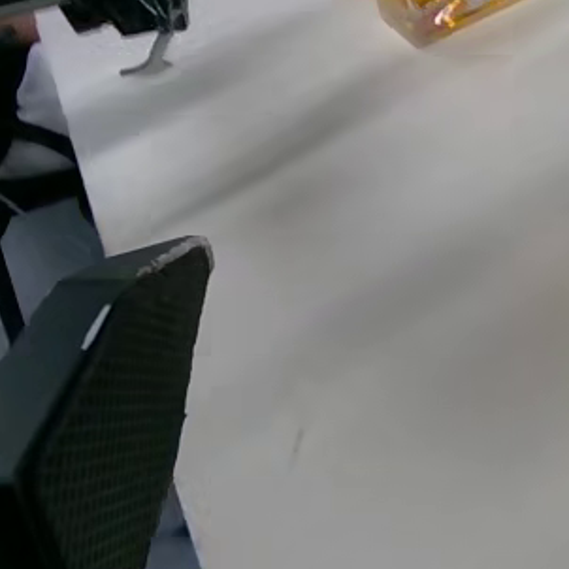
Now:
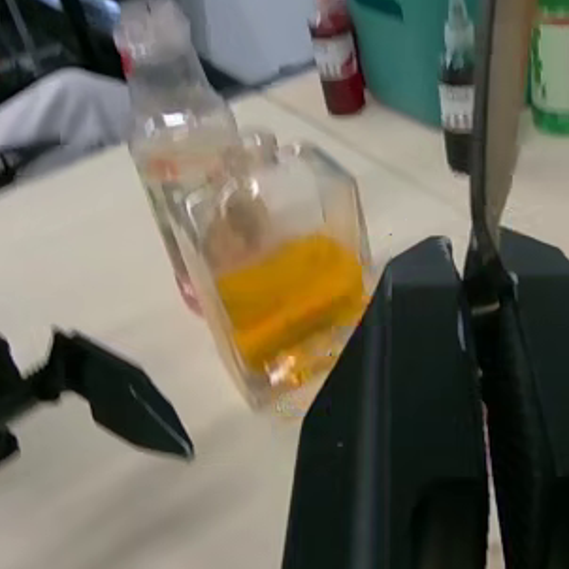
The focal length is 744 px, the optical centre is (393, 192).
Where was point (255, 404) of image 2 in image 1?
[419, 44]
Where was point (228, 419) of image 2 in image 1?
[393, 64]
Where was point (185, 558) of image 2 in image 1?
[364, 157]
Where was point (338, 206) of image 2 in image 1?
out of view
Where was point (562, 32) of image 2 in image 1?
out of view
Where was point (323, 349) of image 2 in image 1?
out of view
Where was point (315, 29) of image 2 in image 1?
out of view
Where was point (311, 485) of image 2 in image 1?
on the gripper
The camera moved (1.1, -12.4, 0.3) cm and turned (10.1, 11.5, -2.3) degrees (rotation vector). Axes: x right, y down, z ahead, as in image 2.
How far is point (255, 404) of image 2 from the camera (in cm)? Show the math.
In image 1: (419, 44)
Lens distortion: small
With the camera's turn undone = (419, 44) rotated by (-10.1, -11.5, 2.3) degrees = (272, 175)
Parallax in y = 175 - 404 = -229 px
Pixels from centre = 175 - 192 = -17 px
Depth = (focal length * move down - pixels from centre * move ahead) / parallax = (744 * (-12.4) - (-17) * 0.3) / (-229) = (-9225.6 - (-5.1)) / (-229) = -9220.5 / (-229) = 40.3 cm
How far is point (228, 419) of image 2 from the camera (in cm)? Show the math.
In image 1: (393, 64)
Lens distortion: small
With the camera's turn undone = (393, 64) rotated by (-10.1, -11.5, 2.3) degrees = (245, 193)
Parallax in y = 193 - 419 = -226 px
Pixels from centre = 193 - 192 = 1 px
Depth = (focal length * move down - pixels from centre * move ahead) / parallax = (744 * (-12.4) - 1 * 0.3) / (-226) = (-9225.6 - 0.3) / (-226) = -9225.9 / (-226) = 40.8 cm
